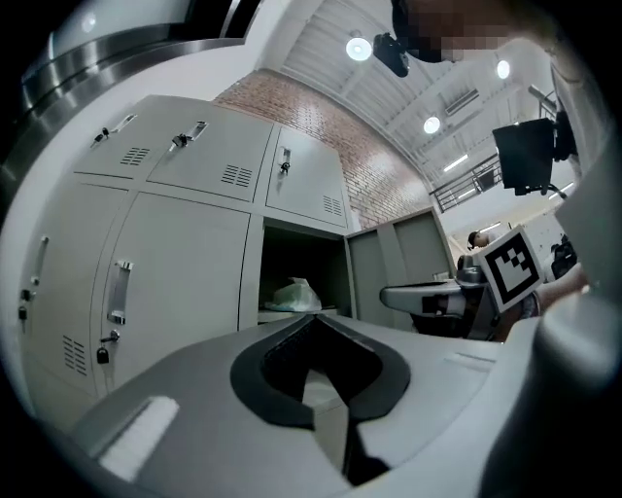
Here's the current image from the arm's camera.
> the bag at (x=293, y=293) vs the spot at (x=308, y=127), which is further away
the spot at (x=308, y=127)
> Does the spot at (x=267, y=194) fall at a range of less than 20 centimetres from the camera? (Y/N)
N
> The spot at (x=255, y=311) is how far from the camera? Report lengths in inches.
approx. 9.6 inches
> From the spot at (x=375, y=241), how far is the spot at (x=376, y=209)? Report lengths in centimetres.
approx. 124.2 centimetres
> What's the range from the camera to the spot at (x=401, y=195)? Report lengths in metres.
approx. 2.054 metres
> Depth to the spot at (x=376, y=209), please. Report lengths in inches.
approx. 56.8 inches
